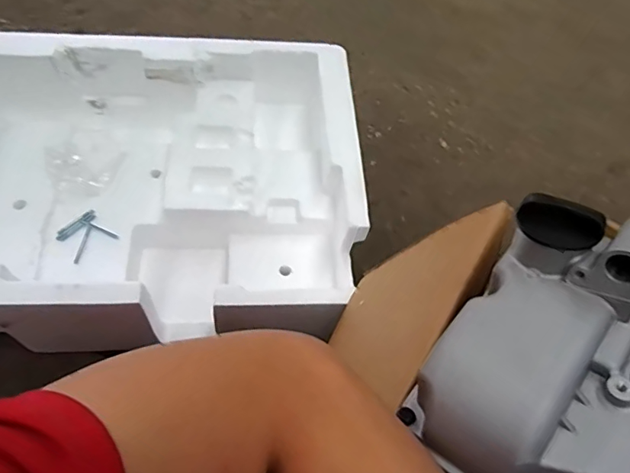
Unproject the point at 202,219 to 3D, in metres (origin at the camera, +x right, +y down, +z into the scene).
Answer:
(-0.201, -0.030, 0.862)

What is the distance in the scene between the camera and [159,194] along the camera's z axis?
2.802 ft

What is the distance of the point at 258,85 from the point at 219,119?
10.2 centimetres

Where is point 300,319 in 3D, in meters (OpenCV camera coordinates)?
(-0.022, 0.115, 0.680)

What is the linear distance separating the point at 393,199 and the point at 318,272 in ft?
0.96

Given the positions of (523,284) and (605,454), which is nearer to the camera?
(605,454)

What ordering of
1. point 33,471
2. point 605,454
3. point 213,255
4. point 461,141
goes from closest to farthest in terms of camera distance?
point 33,471
point 605,454
point 213,255
point 461,141

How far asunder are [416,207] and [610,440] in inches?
29.64

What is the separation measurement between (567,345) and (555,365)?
0.02 m

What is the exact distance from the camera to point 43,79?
35.08 inches

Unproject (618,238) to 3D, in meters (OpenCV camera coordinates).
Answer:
(0.193, 0.002, 0.326)

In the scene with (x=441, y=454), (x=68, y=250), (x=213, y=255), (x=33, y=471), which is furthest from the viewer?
(x=213, y=255)

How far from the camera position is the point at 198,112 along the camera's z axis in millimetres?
947

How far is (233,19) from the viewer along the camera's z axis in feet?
4.46

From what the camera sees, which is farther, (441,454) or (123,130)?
(123,130)

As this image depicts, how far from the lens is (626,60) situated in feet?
4.09

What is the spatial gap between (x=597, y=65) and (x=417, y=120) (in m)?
0.46

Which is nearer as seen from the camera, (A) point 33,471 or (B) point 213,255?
(A) point 33,471

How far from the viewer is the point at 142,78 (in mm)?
932

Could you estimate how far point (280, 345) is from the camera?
0.29 meters

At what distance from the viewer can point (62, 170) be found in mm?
846

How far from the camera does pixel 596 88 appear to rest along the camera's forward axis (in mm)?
1205

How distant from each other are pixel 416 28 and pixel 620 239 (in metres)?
1.20
